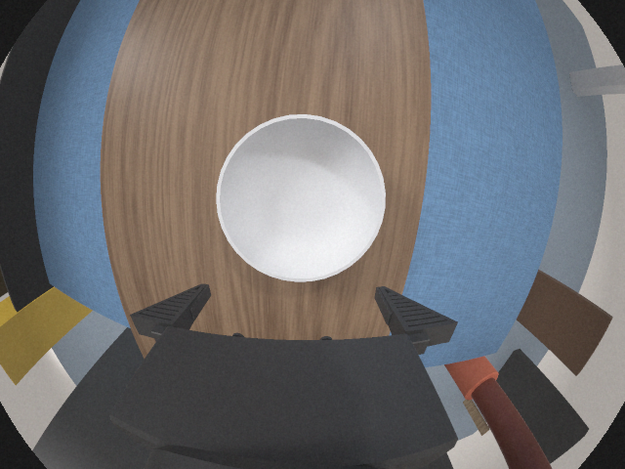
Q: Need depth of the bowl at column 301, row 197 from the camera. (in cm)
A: 18.6
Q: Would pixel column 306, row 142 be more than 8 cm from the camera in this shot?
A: Yes
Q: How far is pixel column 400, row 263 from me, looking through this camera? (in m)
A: 0.211
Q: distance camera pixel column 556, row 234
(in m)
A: 1.193
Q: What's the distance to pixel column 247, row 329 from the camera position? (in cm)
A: 22.8
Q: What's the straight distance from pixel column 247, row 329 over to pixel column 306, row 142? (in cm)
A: 20.5
